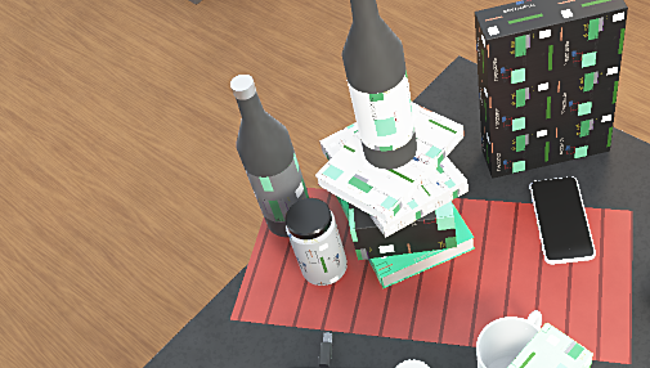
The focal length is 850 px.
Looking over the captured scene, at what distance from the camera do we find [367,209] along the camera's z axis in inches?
45.13

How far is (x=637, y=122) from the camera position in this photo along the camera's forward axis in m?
2.119

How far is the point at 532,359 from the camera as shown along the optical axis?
0.814 metres

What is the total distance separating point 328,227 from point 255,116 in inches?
7.08

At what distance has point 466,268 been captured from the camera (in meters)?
1.224

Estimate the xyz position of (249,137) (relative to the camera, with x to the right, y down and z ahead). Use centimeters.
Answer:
(-10.3, -6.4, 115.8)

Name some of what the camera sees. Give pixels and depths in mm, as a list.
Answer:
- book (395, 183): 1145 mm
- box (548, 76): 1158 mm
- phone (561, 220): 1234 mm

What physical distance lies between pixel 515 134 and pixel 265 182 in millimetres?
373

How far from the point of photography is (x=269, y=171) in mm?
1192

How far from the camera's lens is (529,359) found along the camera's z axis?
0.815 m

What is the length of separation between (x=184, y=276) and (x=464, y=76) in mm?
943

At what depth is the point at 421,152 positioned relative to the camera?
1170mm

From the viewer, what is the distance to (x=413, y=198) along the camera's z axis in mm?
1150

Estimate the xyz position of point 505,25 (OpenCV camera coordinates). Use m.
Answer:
(0.236, -0.208, 1.100)
